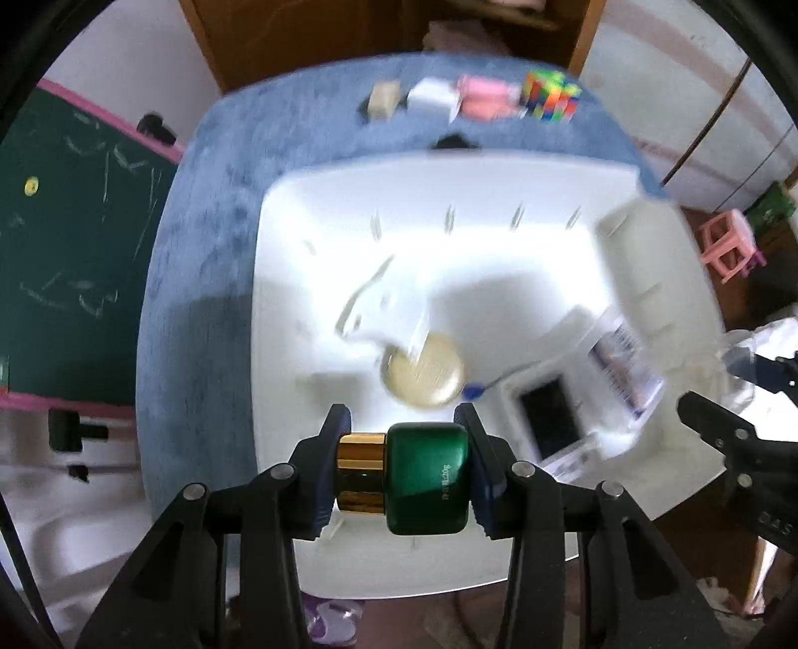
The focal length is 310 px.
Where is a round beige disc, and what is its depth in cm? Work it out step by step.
Location: (424, 372)
Endpoints: (384, 385), (462, 361)
Size in the image = √((462 - 384)² + (385 - 361)²) = 82 px
Actual size ≈ 5.6 cm
Distance from the camera = focal length × actual size / size in the image = 310 × 5.6 / 82 = 21.2 cm
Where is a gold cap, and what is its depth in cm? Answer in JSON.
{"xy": [361, 473], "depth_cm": 8.6}
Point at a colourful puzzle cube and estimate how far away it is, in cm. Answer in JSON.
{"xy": [551, 95], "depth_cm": 25.2}
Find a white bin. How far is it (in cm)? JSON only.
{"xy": [280, 279], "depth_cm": 17.9}
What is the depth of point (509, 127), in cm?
28.9
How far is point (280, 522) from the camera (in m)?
0.056
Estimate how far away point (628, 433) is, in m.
0.175
